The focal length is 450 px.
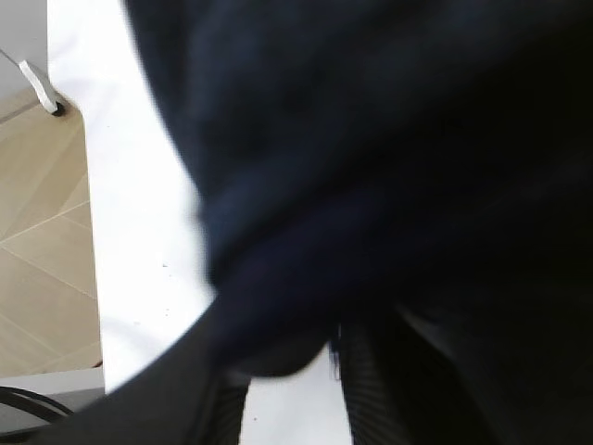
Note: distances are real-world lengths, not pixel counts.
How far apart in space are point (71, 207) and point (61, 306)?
298mm

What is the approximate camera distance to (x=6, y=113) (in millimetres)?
1677

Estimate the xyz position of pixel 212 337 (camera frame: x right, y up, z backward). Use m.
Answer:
(-0.016, -0.024, -0.084)

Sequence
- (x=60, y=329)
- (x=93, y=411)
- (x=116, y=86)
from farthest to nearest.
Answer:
1. (x=60, y=329)
2. (x=116, y=86)
3. (x=93, y=411)

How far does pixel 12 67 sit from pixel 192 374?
6.019ft

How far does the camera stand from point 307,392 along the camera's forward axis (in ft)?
0.592

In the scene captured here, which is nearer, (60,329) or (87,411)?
(87,411)

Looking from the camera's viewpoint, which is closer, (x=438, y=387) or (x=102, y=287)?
(x=438, y=387)

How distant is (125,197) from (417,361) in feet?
0.737

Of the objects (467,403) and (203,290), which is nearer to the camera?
(467,403)

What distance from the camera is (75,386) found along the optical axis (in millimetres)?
601

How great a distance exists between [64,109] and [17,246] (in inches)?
19.74

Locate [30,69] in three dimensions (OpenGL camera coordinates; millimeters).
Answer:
(-912, 464, -1558)

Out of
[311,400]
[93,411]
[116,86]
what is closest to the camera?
[93,411]

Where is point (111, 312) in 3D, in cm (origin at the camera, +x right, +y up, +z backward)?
(-9.3, -5.3, -22.7)

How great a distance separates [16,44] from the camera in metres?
1.499

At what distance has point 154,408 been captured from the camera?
0.063 m

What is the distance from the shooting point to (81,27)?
0.378 meters

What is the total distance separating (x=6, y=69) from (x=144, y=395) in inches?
72.61

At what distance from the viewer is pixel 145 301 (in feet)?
0.739

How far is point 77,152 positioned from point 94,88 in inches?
48.30

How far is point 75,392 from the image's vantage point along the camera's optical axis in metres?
0.588

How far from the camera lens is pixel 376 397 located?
75 millimetres
